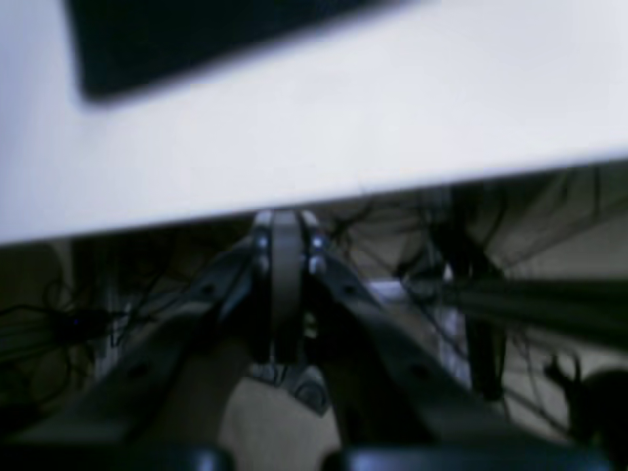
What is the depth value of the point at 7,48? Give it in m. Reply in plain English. Somewhere near 0.176 m.
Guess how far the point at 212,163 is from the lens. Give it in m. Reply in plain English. About 0.171 m from the camera.
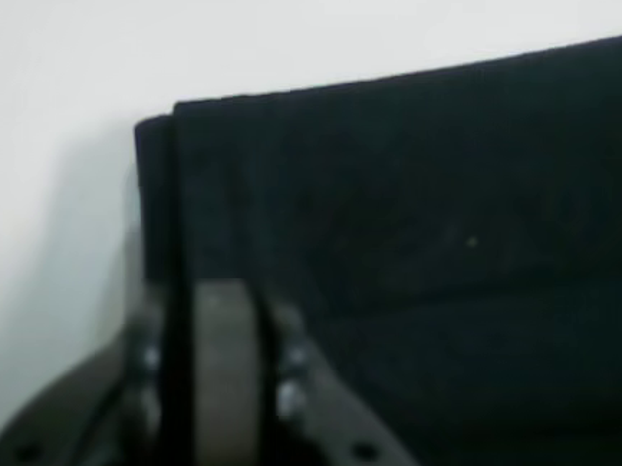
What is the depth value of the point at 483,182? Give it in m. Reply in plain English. Somewhere near 0.179 m.
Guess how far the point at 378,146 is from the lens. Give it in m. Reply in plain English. About 0.179 m from the camera.
